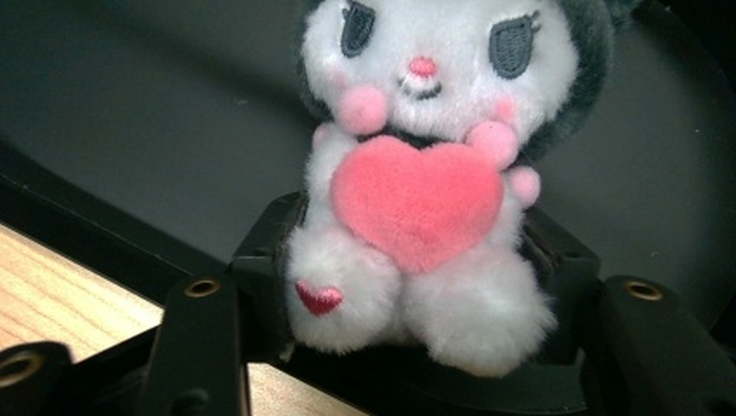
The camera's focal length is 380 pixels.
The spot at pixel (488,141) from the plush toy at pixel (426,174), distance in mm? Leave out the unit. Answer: 14
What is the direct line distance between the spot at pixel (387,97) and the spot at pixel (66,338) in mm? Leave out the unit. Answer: 125
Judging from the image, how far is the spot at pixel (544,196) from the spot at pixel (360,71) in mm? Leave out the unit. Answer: 77
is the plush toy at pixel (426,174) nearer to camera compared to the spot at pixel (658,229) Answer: Yes
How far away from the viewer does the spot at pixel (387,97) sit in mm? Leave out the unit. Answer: 71
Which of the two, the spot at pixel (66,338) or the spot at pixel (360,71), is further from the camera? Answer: spot at pixel (66,338)
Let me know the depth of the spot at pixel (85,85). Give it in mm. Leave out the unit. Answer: 127
